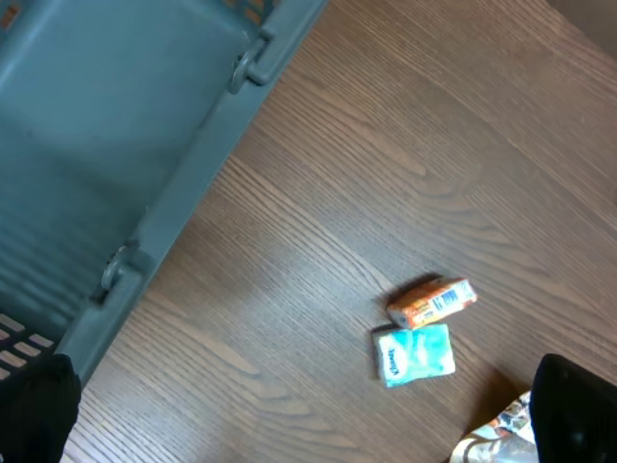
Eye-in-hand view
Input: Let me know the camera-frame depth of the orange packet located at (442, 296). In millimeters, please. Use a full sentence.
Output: The orange packet located at (442, 296) has a depth from the camera of 407 mm.
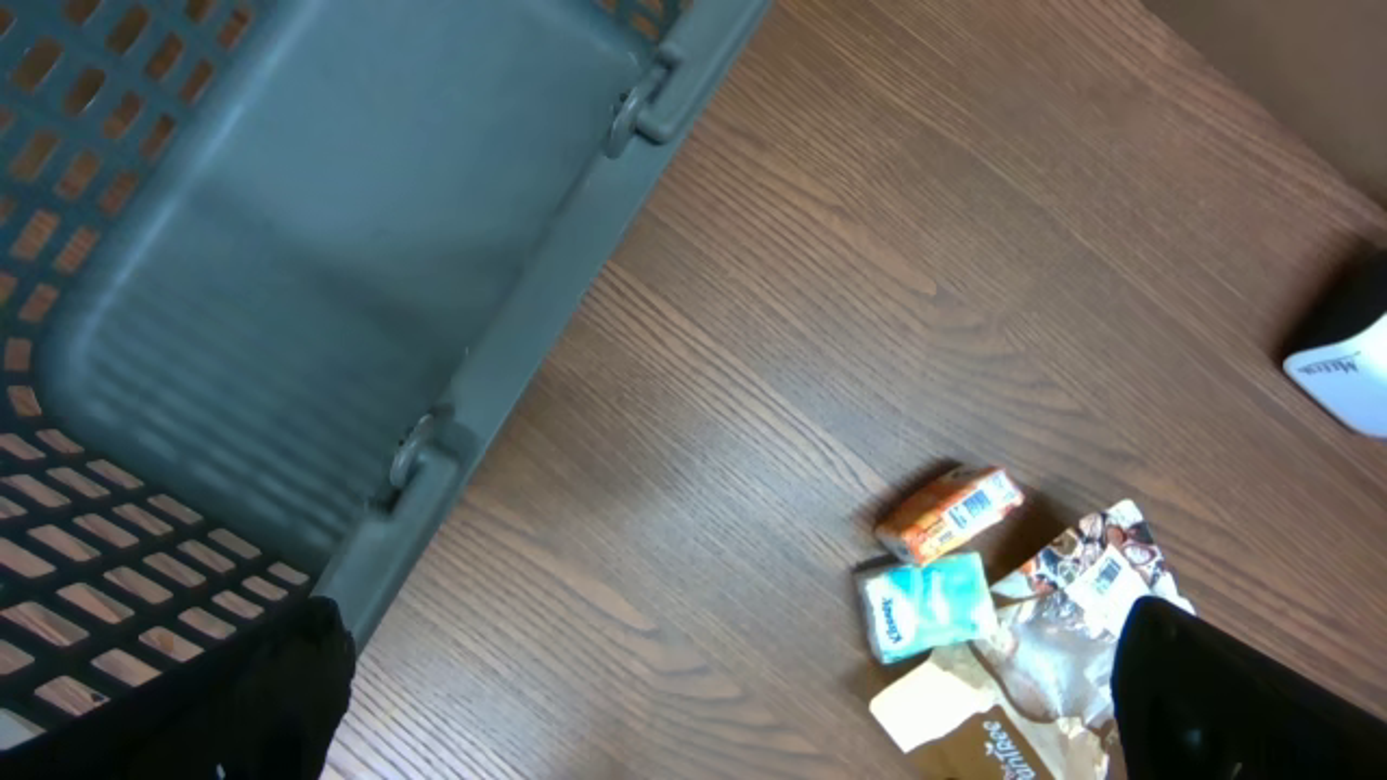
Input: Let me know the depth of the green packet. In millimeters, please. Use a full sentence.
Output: The green packet has a depth from the camera of 425 mm.
